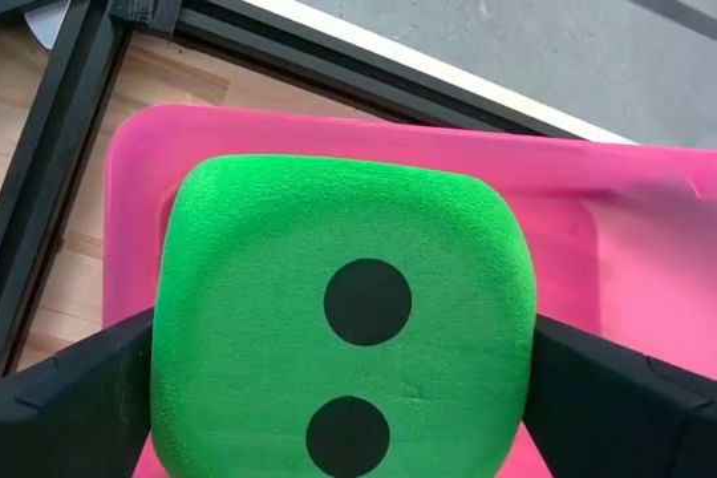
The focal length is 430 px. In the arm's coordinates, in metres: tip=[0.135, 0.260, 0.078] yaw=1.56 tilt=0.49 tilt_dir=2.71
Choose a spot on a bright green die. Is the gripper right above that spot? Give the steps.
Bright green die: at (344, 351)
Where the gripper would land: (335, 318)
Error right in the image ≈ -0.006 m (as if seen from straight overhead; perspective puts the point's pixel right of the landing spot)
Error up in the image ≈ -0.005 m
Image right, in the arm's axes = (cos(yaw), sin(yaw)) = (cos(1.56), sin(1.56)) = (0.011, 1.000)
Image up, in the arm's axes = (-sin(yaw), cos(yaw)) = (-1.000, 0.011)
Move = error right × image right + error up × image up = -0.006 × (0.011, 1.000) + (-0.005) × (-1.000, 0.011) = (0.005, -0.006) m
Target = tip + move = (0.135, 0.260) + (0.005, -0.006) = (0.140, 0.254) m
Length of the move = √(0.005² + (-0.006)²) = 0.008 m
Lined up (within 0.02 m)? 0.008 < 0.02, so yes
